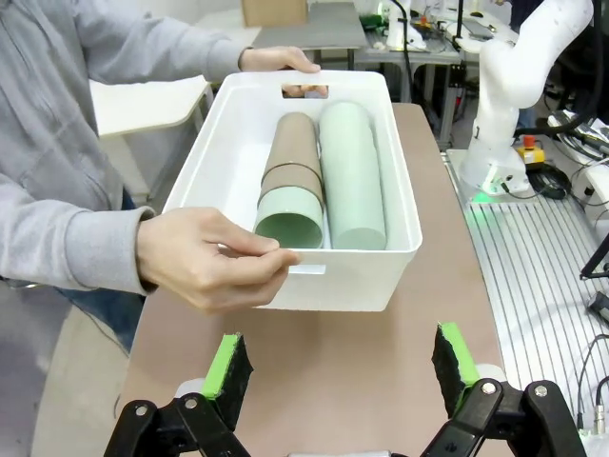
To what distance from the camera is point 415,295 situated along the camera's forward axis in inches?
21.82

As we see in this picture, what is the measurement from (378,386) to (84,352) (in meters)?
1.693

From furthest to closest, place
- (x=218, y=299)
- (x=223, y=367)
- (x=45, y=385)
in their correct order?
(x=45, y=385) > (x=218, y=299) > (x=223, y=367)

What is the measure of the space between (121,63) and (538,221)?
1.032 meters

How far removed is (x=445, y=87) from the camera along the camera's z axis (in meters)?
1.804

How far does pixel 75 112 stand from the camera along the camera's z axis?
1.393 feet

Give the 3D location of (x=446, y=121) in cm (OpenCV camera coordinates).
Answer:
(88.5, -82.1, 203.8)

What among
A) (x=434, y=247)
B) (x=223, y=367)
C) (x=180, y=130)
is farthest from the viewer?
(x=180, y=130)

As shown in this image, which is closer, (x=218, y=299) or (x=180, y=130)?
(x=218, y=299)

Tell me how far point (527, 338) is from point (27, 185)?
3.053 feet

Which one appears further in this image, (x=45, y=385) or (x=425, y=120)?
(x=45, y=385)

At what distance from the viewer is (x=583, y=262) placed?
706 mm

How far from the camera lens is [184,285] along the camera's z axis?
0.798ft

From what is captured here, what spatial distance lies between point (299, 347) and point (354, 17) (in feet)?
7.444

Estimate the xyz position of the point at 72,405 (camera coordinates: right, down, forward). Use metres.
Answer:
(-1.196, 0.792, 1.296)

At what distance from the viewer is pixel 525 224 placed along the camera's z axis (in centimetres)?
80.4

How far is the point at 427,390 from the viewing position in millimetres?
452

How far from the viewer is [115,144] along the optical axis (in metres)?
1.848

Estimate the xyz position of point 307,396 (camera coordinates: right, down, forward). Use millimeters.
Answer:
(-6, 214, 461)

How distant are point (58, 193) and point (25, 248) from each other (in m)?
0.218

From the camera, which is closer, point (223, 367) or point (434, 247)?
point (223, 367)

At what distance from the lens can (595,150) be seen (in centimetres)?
82.3

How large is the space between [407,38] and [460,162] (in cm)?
113.9
